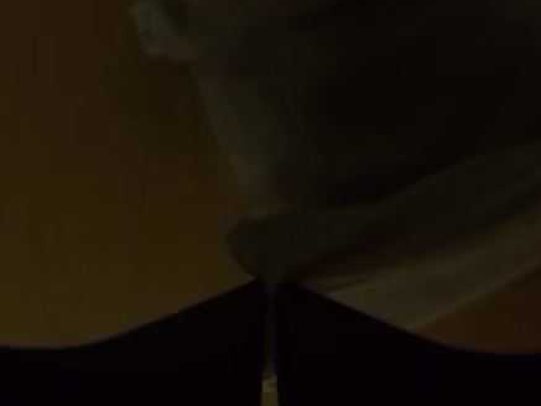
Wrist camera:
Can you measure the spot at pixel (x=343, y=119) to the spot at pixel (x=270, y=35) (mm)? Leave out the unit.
46
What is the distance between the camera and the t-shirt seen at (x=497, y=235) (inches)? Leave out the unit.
6.2
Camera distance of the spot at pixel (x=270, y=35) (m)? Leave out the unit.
0.167
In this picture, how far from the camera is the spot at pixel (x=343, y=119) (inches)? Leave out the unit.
6.4
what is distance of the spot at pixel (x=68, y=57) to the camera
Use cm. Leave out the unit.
19.7
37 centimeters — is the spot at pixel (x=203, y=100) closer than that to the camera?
yes
